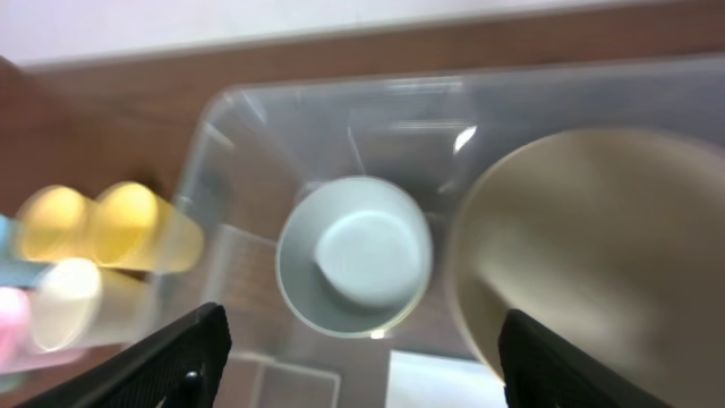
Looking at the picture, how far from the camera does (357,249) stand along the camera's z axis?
1.052ft

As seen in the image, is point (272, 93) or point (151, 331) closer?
point (151, 331)

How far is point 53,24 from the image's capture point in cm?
56.1

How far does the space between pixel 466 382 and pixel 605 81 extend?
0.22 metres

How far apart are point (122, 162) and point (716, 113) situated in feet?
1.96

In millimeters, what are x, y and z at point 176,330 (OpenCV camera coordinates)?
(-38, 26, 75)

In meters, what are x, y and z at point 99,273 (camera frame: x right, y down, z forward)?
(-0.228, 0.062, 0.319)

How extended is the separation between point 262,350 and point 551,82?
1.024 feet

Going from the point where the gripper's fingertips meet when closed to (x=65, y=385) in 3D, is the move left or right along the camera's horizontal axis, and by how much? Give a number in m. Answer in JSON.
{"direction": "left", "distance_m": 0.045}

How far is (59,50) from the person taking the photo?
0.62m

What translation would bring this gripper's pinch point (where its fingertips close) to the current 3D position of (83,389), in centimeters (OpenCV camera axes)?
(-4.1, -0.7, -4.0)

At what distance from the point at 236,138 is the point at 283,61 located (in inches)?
9.20

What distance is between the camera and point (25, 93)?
0.65 metres

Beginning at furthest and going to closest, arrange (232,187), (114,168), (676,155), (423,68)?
1. (114,168)
2. (423,68)
3. (232,187)
4. (676,155)

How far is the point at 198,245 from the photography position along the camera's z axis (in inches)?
10.04

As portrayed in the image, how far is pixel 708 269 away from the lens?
188mm

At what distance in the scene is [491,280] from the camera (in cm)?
21.1

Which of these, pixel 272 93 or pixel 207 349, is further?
pixel 272 93

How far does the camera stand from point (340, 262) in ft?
1.05

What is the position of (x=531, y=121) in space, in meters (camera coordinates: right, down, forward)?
(0.109, -0.051, 0.231)

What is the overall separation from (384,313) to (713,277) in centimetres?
20.0

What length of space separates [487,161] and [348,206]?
12.1 cm

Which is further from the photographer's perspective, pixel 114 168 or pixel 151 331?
pixel 114 168

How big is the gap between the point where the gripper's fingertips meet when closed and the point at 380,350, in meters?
0.23

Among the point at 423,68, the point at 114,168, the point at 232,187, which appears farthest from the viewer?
the point at 114,168

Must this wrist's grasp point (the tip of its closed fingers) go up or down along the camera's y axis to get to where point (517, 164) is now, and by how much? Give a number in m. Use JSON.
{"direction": "up", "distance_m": 0.058}

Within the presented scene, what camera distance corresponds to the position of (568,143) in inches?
8.63
